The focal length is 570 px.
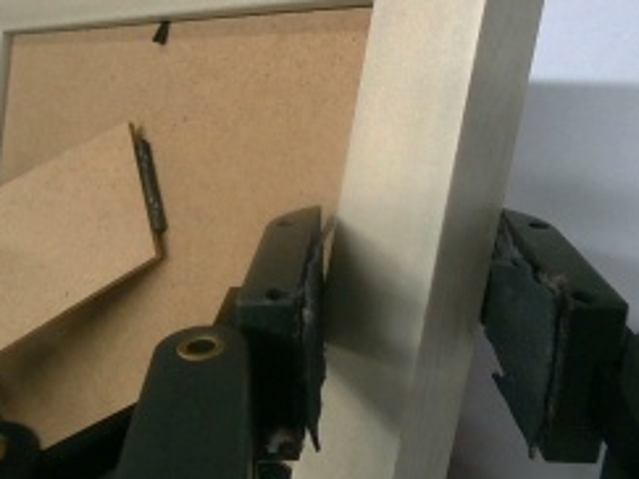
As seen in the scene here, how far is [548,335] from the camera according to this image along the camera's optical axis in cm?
7.3

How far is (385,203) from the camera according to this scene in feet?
0.294

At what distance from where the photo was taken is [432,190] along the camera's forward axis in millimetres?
83

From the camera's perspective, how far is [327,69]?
111mm

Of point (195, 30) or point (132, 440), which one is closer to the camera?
point (132, 440)

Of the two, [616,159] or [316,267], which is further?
[616,159]

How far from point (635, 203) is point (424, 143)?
0.113 metres

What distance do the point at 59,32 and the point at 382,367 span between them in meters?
0.201

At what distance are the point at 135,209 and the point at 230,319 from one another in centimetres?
10.2

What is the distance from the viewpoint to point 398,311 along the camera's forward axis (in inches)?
3.50

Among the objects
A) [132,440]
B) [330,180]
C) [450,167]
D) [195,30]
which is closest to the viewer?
[132,440]

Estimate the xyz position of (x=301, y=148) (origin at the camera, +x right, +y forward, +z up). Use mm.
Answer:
(-4, 118, 19)

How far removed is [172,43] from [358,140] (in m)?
0.101

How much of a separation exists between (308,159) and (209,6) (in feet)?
0.208

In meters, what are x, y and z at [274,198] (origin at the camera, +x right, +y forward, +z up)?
(-0.009, 0.125, 0.009)

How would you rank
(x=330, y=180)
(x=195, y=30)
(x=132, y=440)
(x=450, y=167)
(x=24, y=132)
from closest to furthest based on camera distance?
(x=132, y=440) < (x=450, y=167) < (x=330, y=180) < (x=195, y=30) < (x=24, y=132)

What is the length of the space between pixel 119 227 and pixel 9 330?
5.3 centimetres

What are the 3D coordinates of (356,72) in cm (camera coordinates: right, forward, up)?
(0.7, 10.3, 3.0)

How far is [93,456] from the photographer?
0.213ft

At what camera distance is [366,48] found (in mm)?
100

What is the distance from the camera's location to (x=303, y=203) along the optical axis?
0.116 metres

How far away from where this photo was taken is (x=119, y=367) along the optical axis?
0.607 feet

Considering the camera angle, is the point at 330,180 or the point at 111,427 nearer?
the point at 111,427
